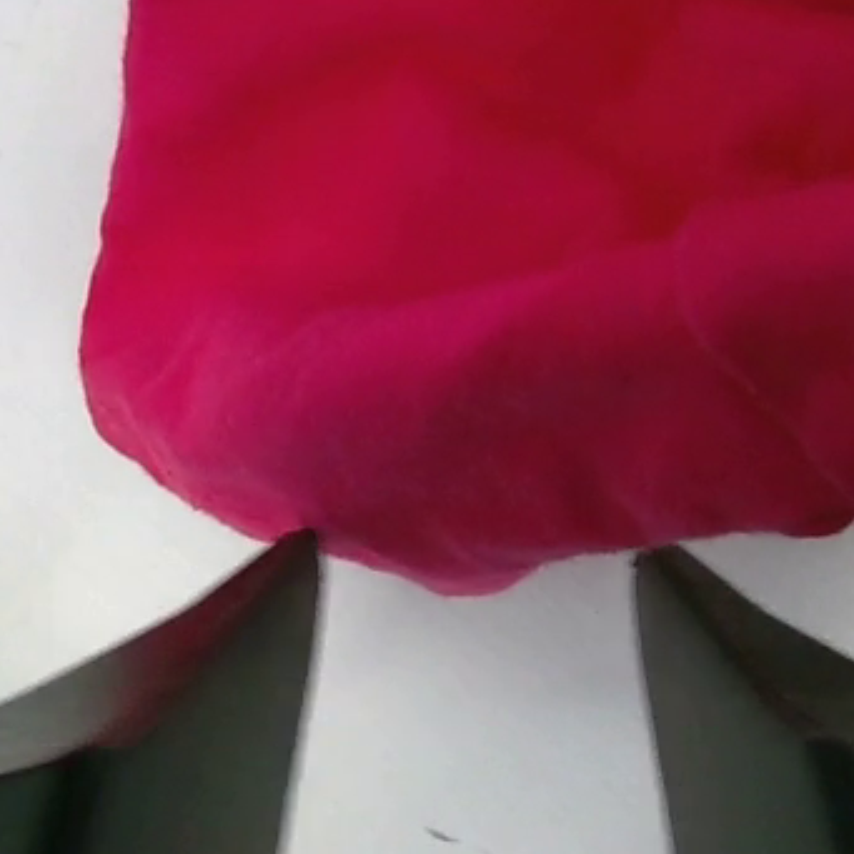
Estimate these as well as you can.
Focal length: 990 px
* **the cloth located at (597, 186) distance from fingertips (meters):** 0.06
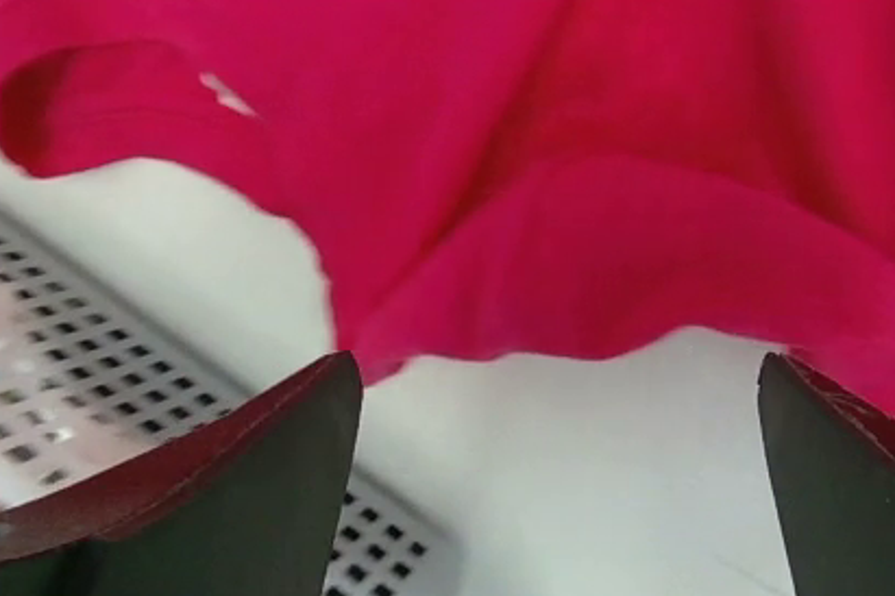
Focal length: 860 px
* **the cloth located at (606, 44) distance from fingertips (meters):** 0.11
